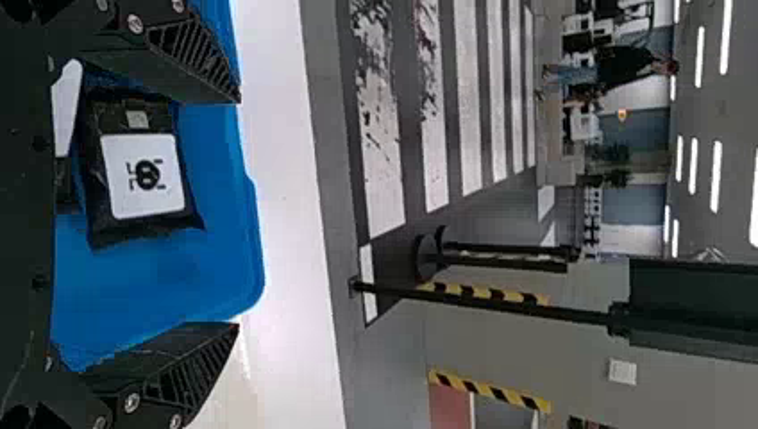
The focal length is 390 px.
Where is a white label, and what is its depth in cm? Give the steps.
Location: (143, 172)
Endpoints: (137, 134), (150, 216)
Apparent span = √((150 − 137)² + (216 − 134)²) = 83 px
Physical span ≈ 6.6 cm
Depth = focal length × physical span ÷ apparent span = 390 × 6.6 ÷ 83 = 31.0 cm
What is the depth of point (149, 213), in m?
0.318
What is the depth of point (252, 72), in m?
0.449
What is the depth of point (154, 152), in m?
0.318
